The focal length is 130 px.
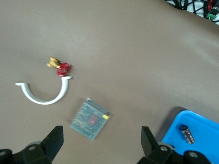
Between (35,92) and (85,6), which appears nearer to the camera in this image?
(85,6)

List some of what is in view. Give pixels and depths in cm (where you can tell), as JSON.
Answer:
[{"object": "mesh box", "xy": [89, 118]}, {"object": "red valve", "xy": [61, 67], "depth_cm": 44.1}, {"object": "white curved clip", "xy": [44, 102], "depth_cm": 48.9}]

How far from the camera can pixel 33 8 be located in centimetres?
45.9

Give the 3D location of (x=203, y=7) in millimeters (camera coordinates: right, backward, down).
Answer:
(304, -431, -247)

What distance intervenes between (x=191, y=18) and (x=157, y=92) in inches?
10.87

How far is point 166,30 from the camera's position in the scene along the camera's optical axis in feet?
1.490

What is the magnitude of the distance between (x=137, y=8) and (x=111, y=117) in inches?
15.68

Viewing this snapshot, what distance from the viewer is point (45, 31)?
0.468 m

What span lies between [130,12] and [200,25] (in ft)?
0.793

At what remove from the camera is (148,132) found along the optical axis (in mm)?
132

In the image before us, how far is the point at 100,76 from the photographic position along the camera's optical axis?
484mm

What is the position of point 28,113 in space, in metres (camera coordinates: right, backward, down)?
(-0.318, -0.513, 0.118)

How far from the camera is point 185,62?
467 mm

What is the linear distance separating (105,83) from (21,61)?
32.2 cm

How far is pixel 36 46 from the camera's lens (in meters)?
0.476

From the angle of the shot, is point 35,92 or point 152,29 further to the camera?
point 35,92

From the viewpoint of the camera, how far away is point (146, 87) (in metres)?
0.484
